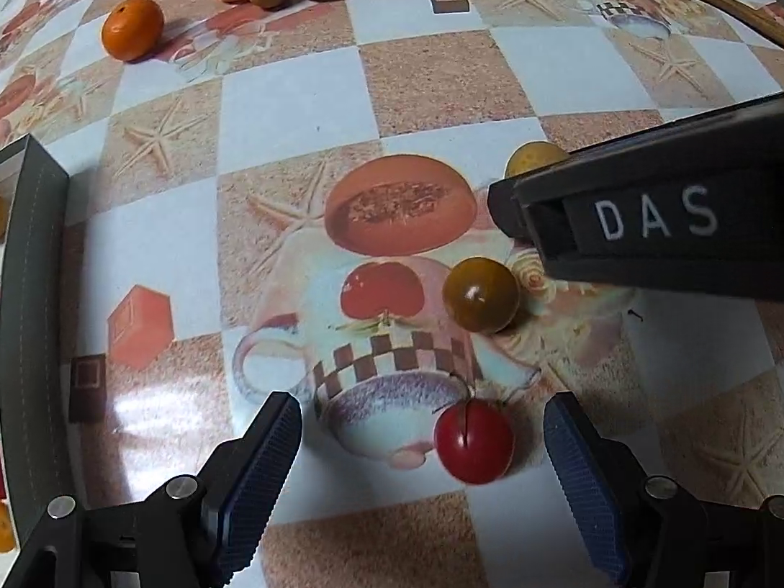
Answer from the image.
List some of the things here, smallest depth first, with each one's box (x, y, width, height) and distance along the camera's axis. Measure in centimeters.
1. red cherry tomato: [434, 399, 81, 85], 10.9 cm
2. red cherry tomato: [340, 261, 85, 59], 14.2 cm

